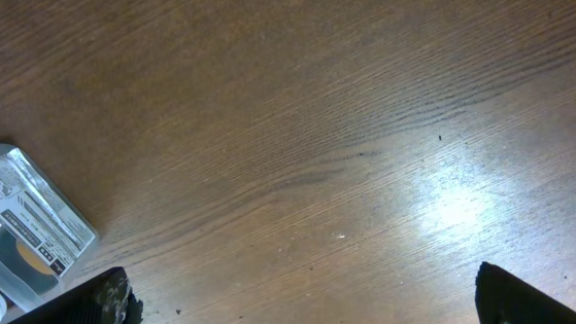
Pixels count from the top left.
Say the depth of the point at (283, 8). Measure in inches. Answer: 9.6 inches or so.
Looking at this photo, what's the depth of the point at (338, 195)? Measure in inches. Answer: I'd estimate 11.7 inches.
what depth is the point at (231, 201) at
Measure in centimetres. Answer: 29.3 centimetres, roughly.
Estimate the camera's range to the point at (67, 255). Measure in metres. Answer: The point at (67, 255) sits about 0.247 metres away.
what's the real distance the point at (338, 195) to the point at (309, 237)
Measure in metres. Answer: Estimated: 0.048 metres.
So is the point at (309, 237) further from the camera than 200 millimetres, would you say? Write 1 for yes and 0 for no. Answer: 1
